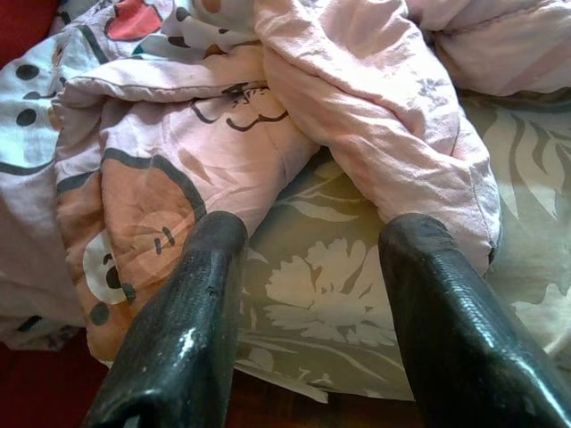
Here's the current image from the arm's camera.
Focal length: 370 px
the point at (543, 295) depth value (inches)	8.0
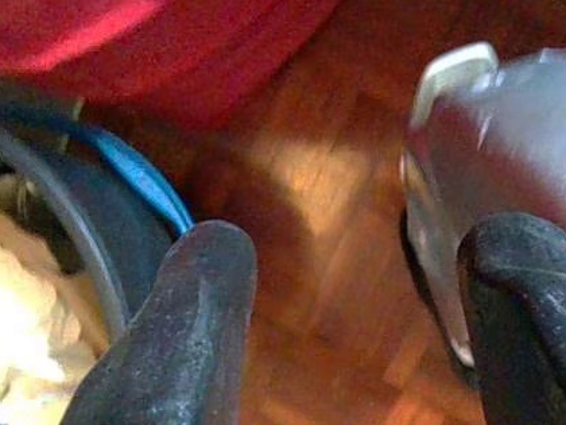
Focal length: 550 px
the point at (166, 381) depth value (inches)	2.4
